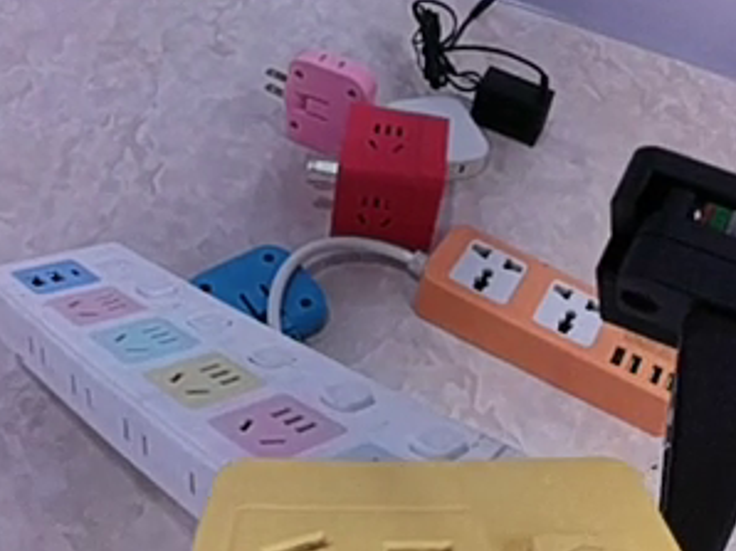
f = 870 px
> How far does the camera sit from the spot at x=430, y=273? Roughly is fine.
Close to 18 in.
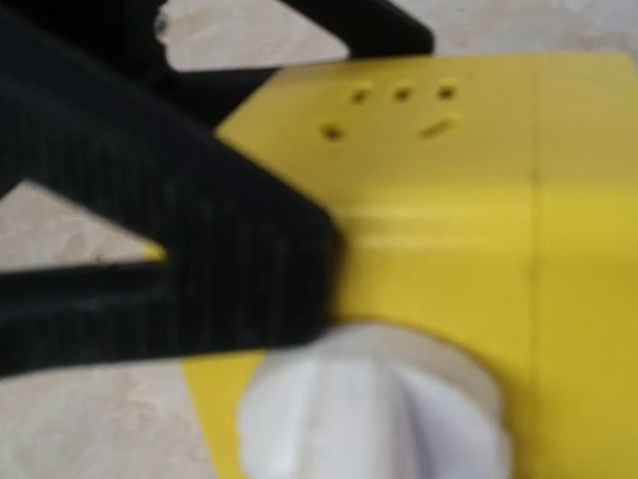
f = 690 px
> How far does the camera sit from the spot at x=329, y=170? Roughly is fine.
Close to 3 in.
